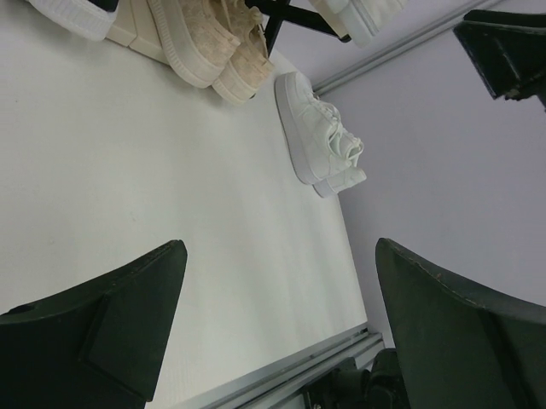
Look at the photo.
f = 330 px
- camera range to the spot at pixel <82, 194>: 324 mm.
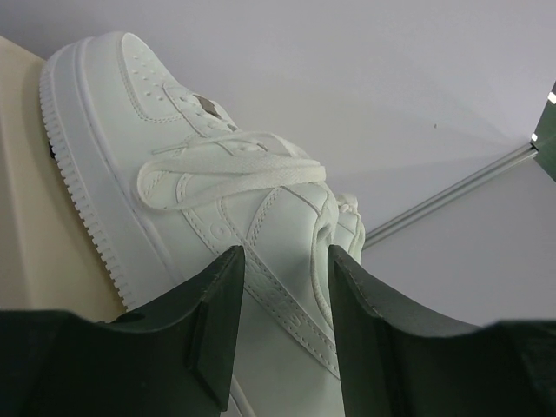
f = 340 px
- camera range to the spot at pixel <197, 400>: 77 mm.
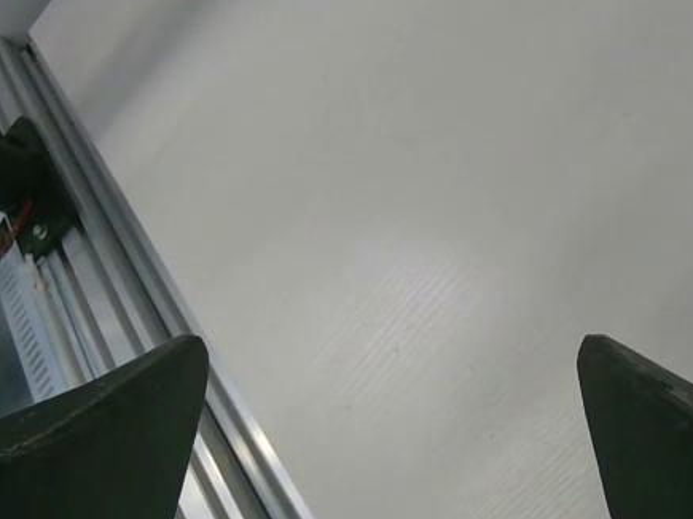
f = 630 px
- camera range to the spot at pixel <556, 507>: 289 mm.
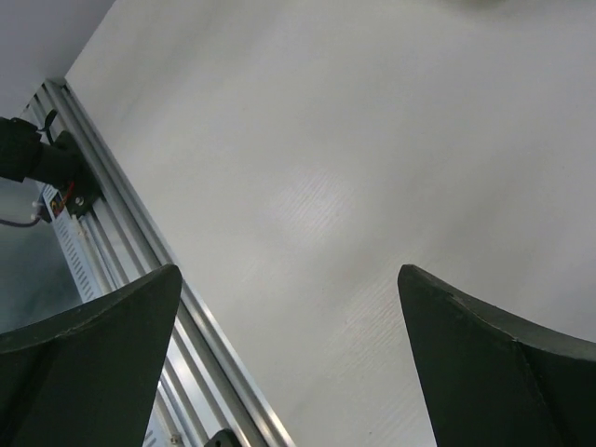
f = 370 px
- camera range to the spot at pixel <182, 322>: 432 mm.
